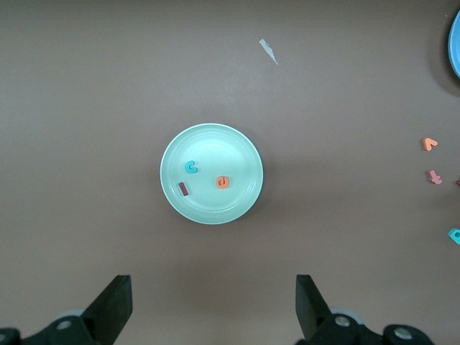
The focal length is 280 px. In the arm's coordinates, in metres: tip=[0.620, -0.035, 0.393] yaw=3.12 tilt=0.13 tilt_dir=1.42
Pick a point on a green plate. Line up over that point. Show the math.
Green plate: pixel (211, 170)
Going straight down, the gripper lands at: (230, 163)
Offset right in the picture ≈ -0.037 m
Offset up in the picture ≈ -0.013 m
Picture right, in the arm's axes = (cos(yaw), sin(yaw)) = (cos(3.12), sin(3.12)) = (-1.000, 0.022)
Picture up, in the arm's axes = (-sin(yaw), cos(yaw)) = (-0.022, -1.000)
Move = offset right · picture right + offset up · picture up = -0.037 · (-1.000, 0.022) + (-0.013) · (-0.022, -1.000) = (0.037, 0.012) m
Goal = tip + move = (0.620, -0.035) + (0.037, 0.012) = (0.657, -0.023) m
Length of the move = √(0.037² + 0.012²) = 0.039 m
Lined up before the move (within 0.02 m)? 0.039 ≥ 0.02, so no
